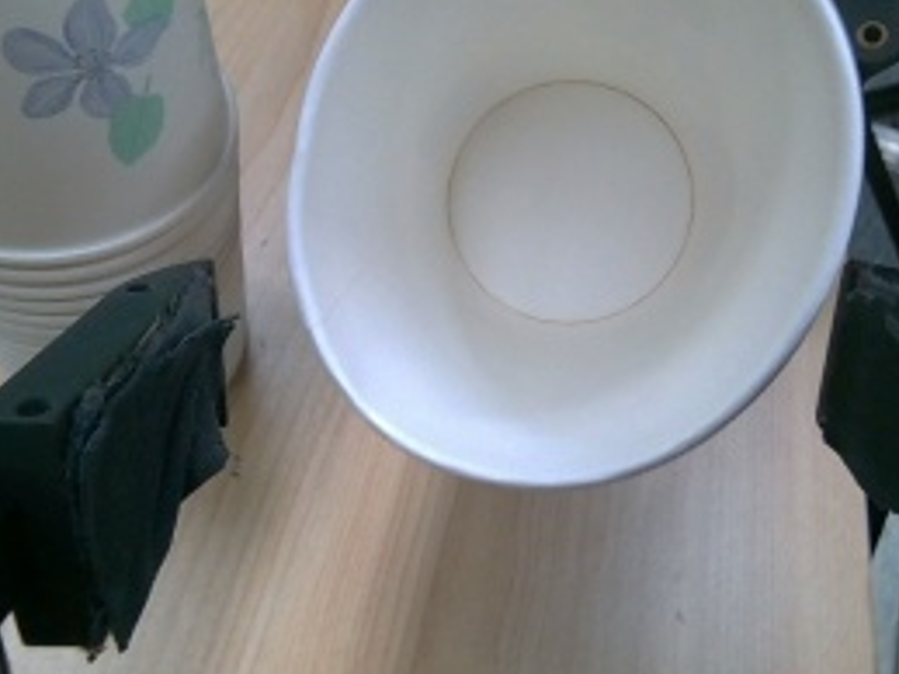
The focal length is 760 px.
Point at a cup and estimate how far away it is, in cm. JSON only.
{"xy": [577, 175], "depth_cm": 14.2}
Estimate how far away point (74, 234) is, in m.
0.139
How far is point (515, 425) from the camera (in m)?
0.121
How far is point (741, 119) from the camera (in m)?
0.123
